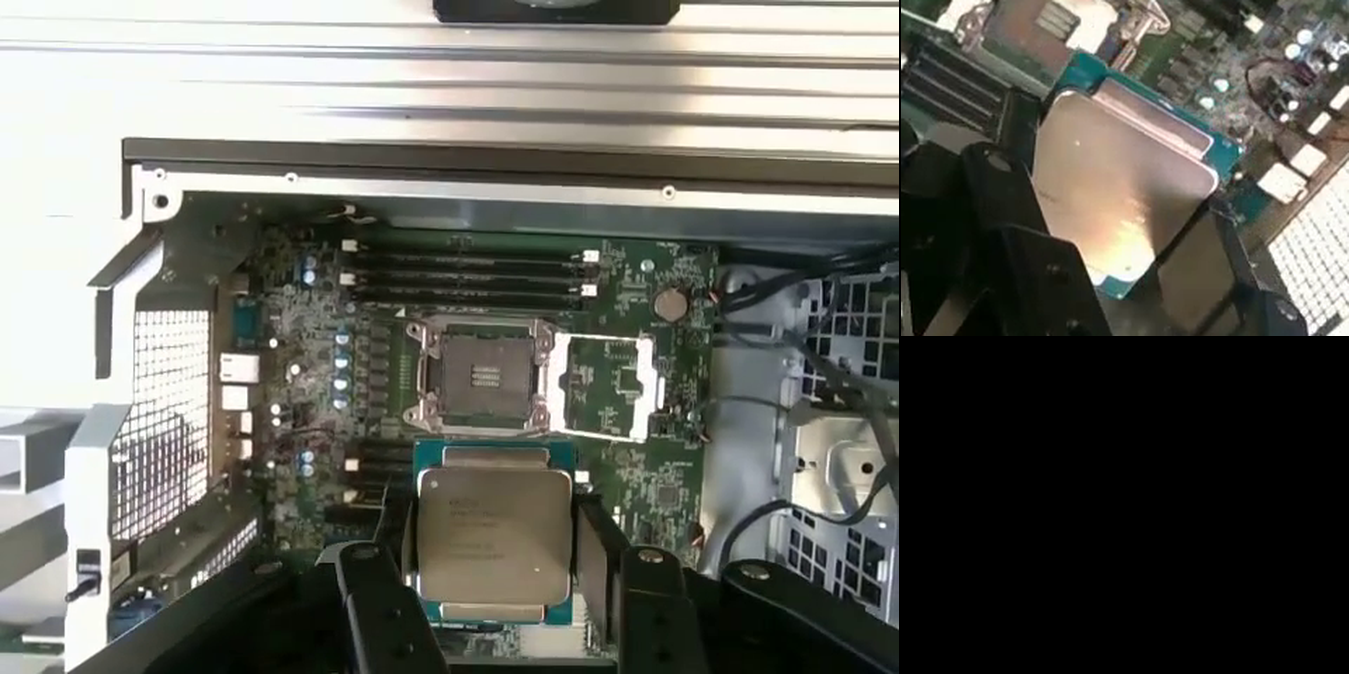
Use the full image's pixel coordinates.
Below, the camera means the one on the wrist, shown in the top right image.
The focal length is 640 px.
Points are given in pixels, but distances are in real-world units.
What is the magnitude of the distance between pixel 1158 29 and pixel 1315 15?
8.3 cm

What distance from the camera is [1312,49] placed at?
1.159ft

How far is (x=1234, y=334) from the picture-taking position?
11.6cm

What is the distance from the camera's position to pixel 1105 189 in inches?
5.54

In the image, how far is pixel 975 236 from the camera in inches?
3.59

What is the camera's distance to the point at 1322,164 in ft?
1.160

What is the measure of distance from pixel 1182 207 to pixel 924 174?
0.199ft

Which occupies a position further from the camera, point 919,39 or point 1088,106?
point 919,39

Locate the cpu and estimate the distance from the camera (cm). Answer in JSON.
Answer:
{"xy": [1117, 189], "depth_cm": 14.1}

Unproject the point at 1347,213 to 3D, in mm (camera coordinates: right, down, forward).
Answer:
(110, 23, 322)

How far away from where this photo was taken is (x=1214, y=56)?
35.0cm

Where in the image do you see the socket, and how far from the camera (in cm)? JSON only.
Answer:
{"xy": [1052, 2], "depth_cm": 32.8}

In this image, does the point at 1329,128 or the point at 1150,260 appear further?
the point at 1329,128

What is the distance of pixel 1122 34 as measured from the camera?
0.339m

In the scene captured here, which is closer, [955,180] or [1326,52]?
[955,180]

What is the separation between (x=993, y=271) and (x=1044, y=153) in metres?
0.053

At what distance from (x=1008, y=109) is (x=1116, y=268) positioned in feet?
0.157

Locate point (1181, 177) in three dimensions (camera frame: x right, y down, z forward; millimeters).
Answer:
(12, 2, 140)

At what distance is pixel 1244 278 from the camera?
0.127 meters
